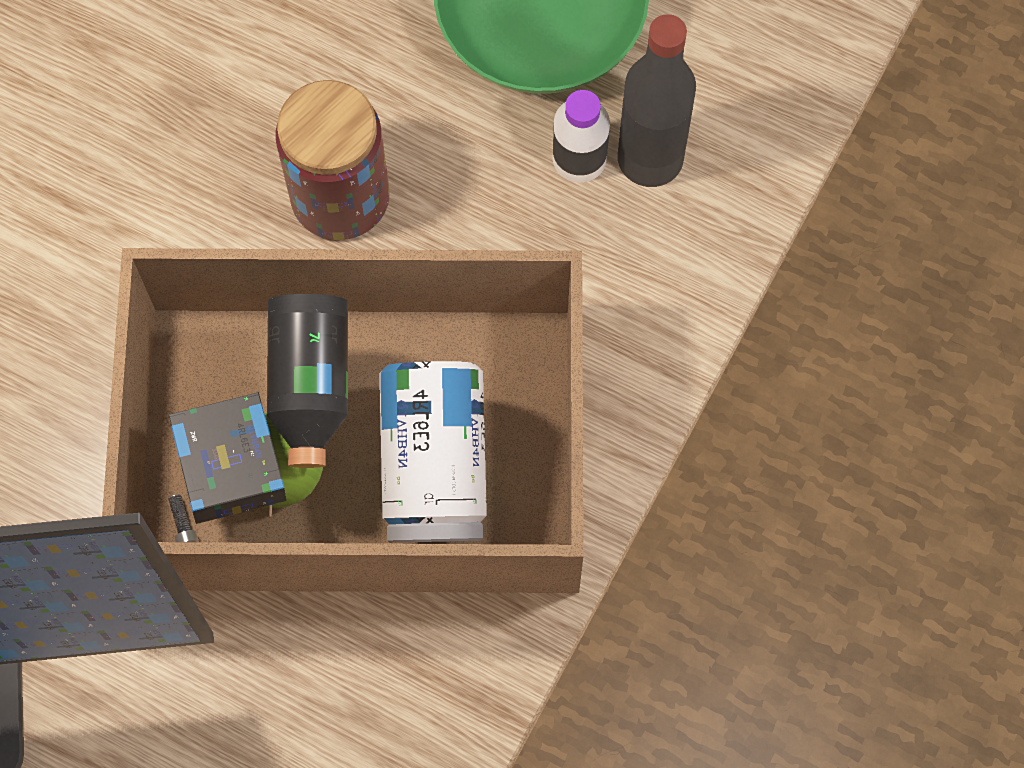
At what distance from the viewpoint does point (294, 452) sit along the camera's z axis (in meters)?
1.688

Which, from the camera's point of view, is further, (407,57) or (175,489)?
(407,57)

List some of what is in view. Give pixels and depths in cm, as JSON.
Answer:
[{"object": "box", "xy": [227, 458], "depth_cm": 167.4}, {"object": "jar", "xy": [433, 451], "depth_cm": 167.7}]

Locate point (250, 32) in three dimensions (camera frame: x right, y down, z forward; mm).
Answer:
(-241, -324, 1936)

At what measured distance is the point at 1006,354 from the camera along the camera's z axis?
101.94 inches

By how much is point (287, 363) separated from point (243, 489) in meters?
0.107

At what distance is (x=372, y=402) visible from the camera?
5.945ft

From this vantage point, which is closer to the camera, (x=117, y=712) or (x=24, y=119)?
(x=117, y=712)

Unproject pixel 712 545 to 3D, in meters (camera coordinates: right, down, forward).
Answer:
(0.240, 0.193, 2.509)

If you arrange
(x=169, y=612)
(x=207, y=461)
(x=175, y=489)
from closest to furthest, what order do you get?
(x=169, y=612)
(x=207, y=461)
(x=175, y=489)

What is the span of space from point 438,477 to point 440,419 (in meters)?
0.046

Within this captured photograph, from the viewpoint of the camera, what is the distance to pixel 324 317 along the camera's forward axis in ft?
5.538

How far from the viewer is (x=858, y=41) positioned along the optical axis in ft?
6.337

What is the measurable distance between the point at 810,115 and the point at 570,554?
511 mm

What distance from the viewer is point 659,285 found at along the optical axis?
185.1 centimetres

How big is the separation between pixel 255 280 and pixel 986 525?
1111mm

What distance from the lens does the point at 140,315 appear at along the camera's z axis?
176.8cm

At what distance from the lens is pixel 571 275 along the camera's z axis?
5.658 feet
